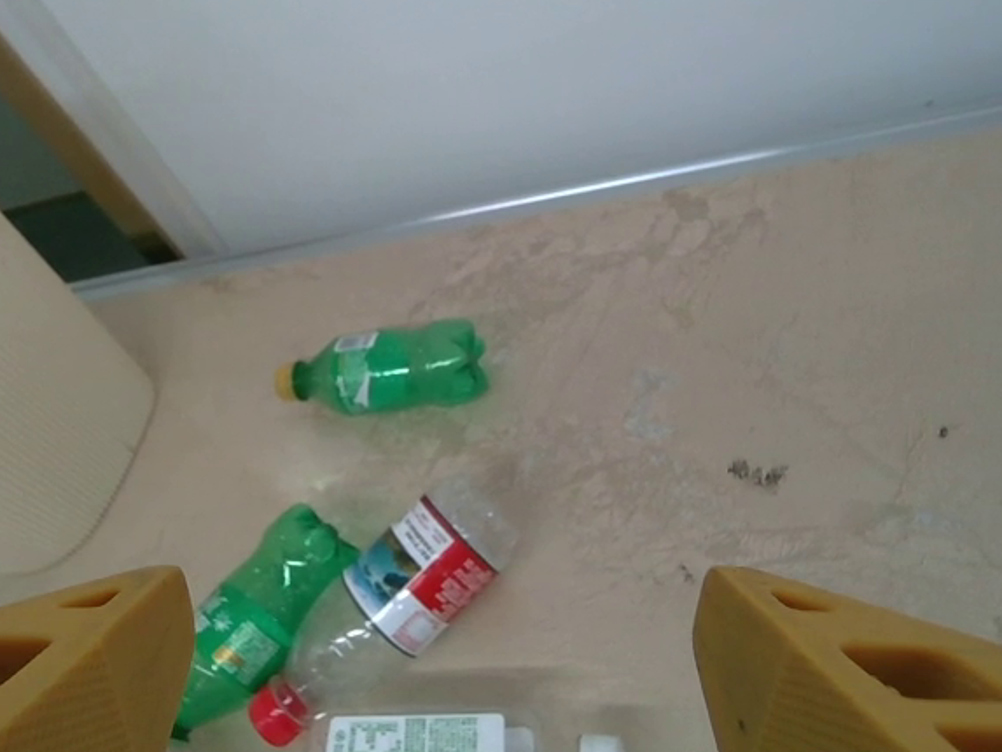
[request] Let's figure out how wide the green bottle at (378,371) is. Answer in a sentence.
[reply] From the image, the width of the green bottle at (378,371) is estimated at 56 millimeters.
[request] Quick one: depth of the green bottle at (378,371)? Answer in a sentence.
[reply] The range from the camera to the green bottle at (378,371) is 480 millimeters.
